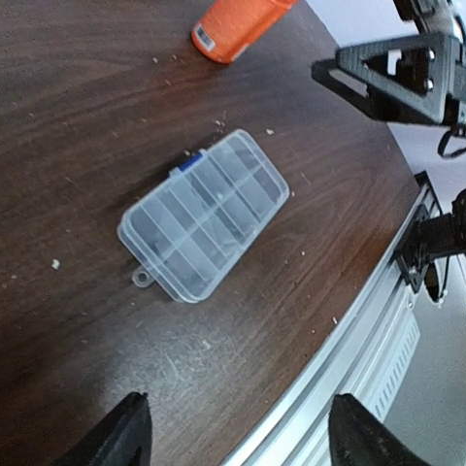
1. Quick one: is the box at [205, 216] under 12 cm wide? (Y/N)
Y
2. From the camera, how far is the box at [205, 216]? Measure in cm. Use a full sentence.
The box at [205, 216] appears at a camera distance of 20.0 cm.
